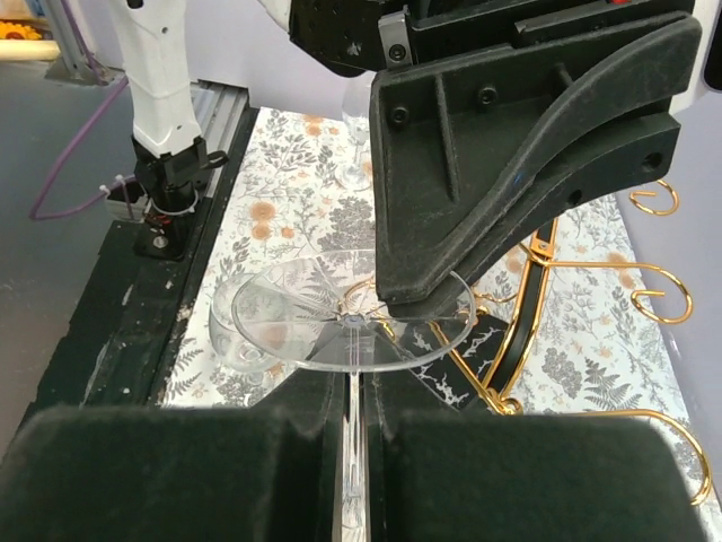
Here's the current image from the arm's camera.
- Let me know the depth of the surface at column 16, row 254. Measure in millimetres. No need to be exact.
- 587 mm
- Find which of the surface at column 477, row 19 and the surface at column 35, row 55 lies farther from the camera.
- the surface at column 35, row 55
- Quick one: the surface at column 589, row 346 or the surface at column 493, row 37, which is farther out from the camera?
- the surface at column 589, row 346
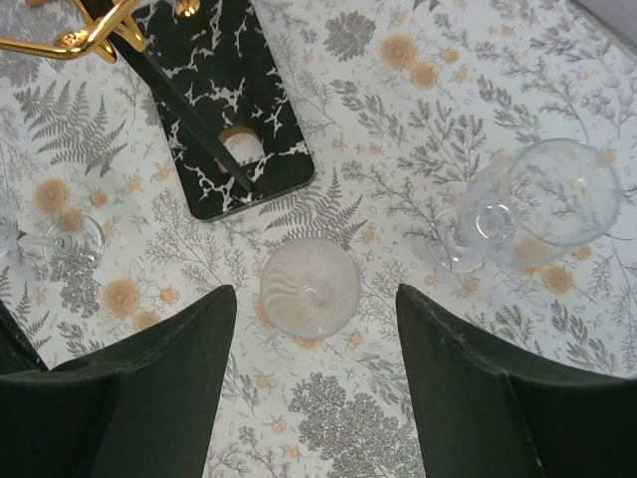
- Let me know the depth of the surface at column 437, row 242. Measure in millimetres. No need to be exact.
- 409 mm
